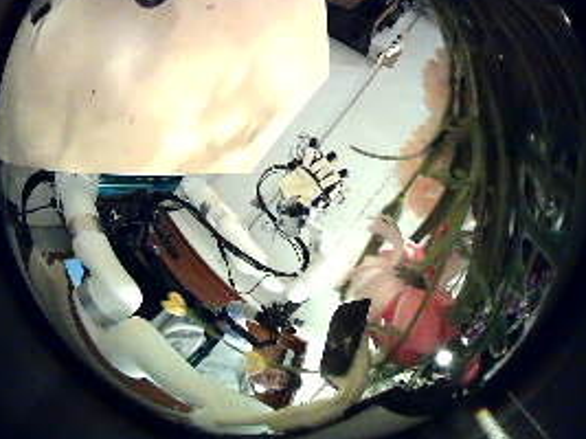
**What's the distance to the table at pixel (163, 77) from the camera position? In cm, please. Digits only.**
18.1

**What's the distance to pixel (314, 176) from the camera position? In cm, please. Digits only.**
43.5

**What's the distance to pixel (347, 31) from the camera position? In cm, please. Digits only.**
72.1

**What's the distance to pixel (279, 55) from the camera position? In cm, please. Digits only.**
33.1

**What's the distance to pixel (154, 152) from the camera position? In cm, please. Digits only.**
32.3

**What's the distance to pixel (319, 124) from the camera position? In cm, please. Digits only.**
119.5

